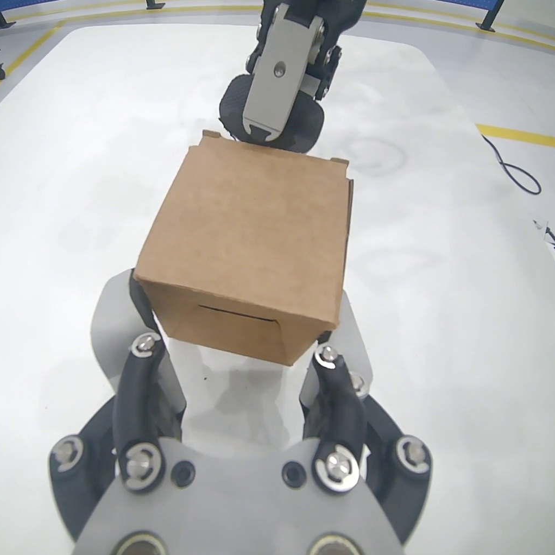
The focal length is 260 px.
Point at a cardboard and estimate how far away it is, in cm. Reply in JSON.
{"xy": [239, 267], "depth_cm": 9.2}
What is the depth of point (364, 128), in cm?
28.1
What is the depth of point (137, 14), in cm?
202.1
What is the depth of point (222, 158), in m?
0.12
